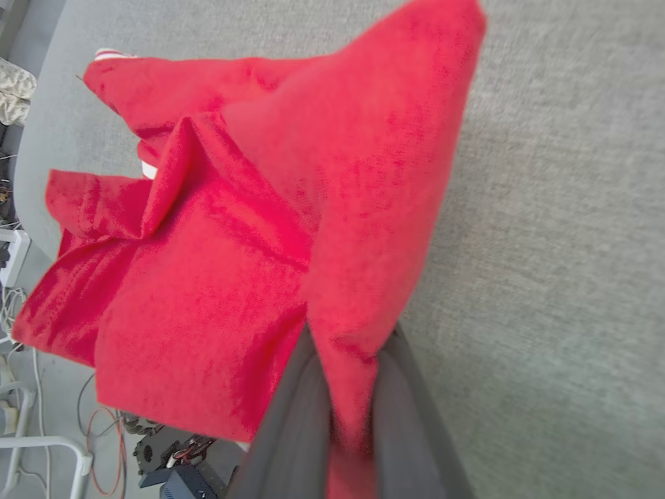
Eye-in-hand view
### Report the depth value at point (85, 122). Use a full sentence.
The range from the camera to point (85, 122) is 11.7 inches.

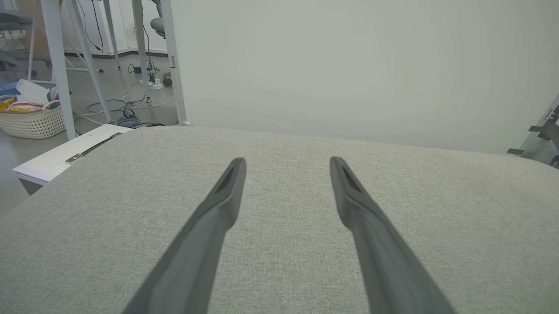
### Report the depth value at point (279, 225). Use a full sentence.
The range from the camera to point (279, 225) is 10.1 inches.

